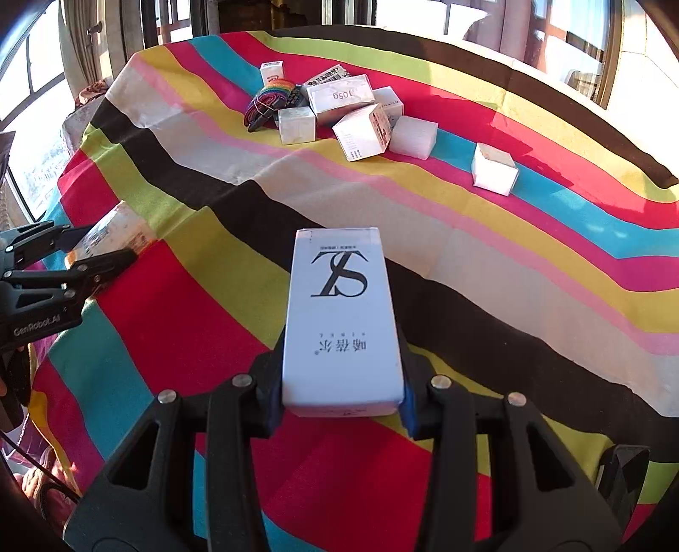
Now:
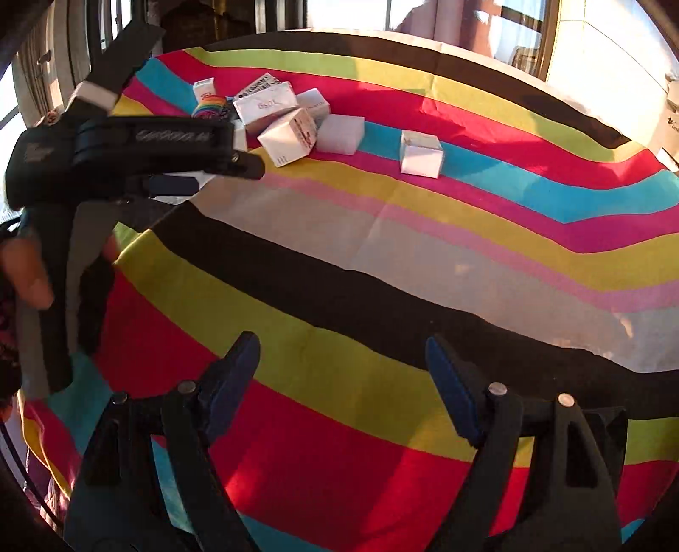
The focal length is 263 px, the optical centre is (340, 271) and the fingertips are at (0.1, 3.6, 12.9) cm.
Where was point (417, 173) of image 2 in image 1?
[489, 188]
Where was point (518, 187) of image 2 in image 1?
[579, 216]
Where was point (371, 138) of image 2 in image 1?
[444, 146]
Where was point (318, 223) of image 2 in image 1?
[393, 225]
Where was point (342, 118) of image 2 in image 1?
[416, 121]
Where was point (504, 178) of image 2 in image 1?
[567, 205]
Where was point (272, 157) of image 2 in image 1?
[345, 150]
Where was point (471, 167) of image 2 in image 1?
[538, 190]
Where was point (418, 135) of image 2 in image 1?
[492, 149]
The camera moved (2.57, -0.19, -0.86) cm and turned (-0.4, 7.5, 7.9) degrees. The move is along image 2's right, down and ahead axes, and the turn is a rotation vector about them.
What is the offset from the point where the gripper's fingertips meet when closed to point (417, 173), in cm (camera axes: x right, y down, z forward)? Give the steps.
In image 1: (489, 188)
Lens distortion: too large to triangulate
Depth ≈ 23.9 cm
Right of the camera ≈ 7.6 cm
Down from the camera ≈ -9.6 cm
From the fingertips = (right, down, depth) − fingertips = (7.6, -9.6, 23.9) − (0.1, 3.6, 12.9) = (7.5, -13.2, 11.0) cm
Would the fingertips close on that exact spot? no
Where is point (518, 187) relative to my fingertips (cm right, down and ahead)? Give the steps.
In image 1: (579, 216)
Lens distortion: too large to triangulate
Depth ≈ 23.2 cm
Right of the camera ≈ 19.8 cm
Down from the camera ≈ -9.2 cm
From the fingertips = (right, down, depth) − fingertips = (19.8, -9.2, 23.2) − (0.1, 3.6, 12.9) = (19.7, -12.8, 10.3) cm
Would the fingertips close on that exact spot? no
